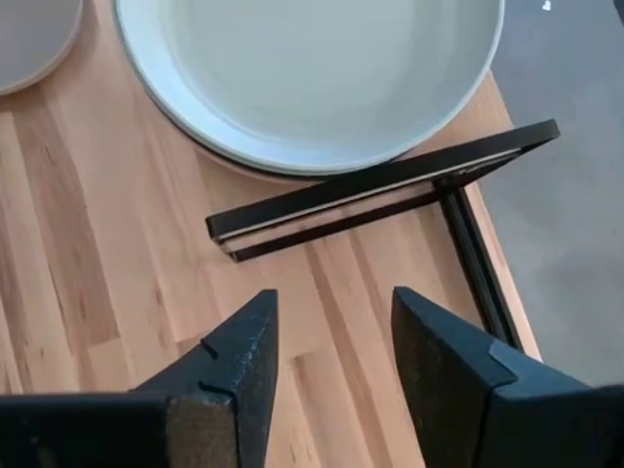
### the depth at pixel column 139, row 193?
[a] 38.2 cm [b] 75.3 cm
[a]

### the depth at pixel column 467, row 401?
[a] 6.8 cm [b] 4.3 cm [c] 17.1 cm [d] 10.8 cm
[a]

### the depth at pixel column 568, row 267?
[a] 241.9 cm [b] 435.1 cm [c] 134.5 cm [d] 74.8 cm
[c]

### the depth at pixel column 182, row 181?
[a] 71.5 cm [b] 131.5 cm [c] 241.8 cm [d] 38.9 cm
[d]

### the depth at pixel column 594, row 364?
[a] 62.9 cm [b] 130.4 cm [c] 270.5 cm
[b]

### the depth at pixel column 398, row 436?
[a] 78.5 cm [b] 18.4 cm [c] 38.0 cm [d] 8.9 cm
[c]

